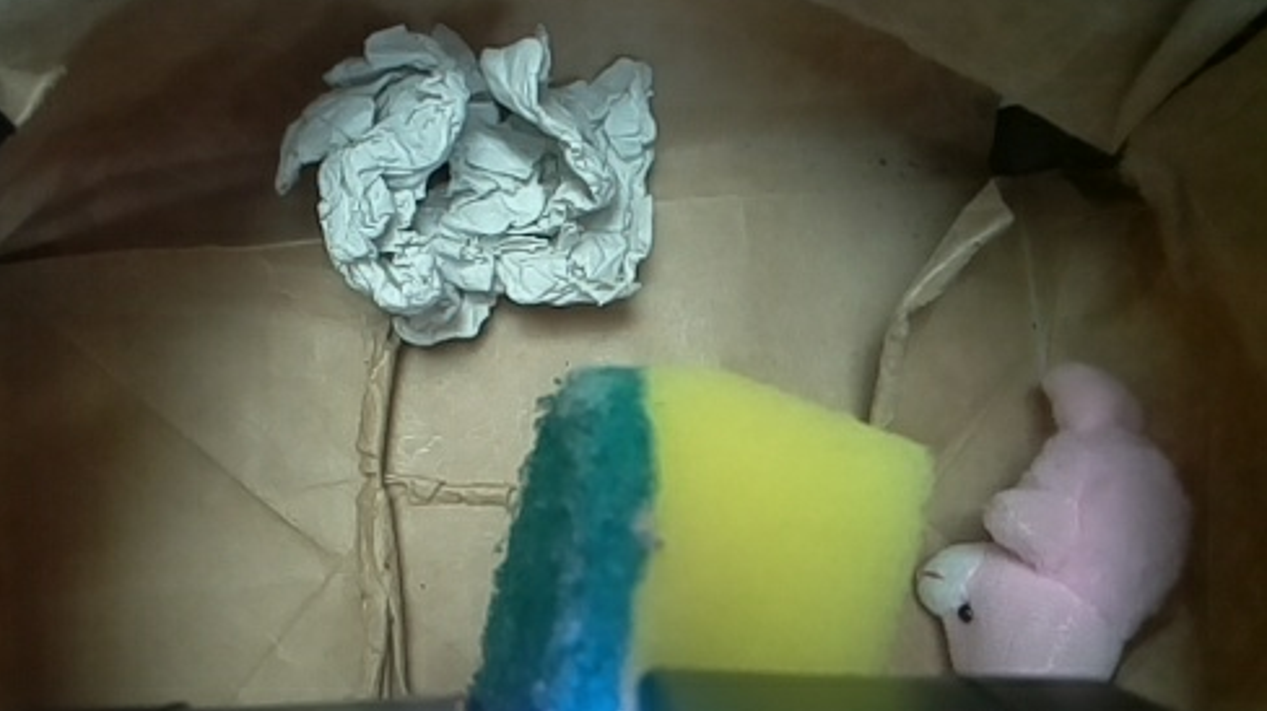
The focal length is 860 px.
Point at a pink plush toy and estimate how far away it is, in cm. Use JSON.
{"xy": [1078, 530], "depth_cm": 17.8}
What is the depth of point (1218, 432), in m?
0.181
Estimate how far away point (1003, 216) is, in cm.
16.8
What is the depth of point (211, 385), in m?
0.188
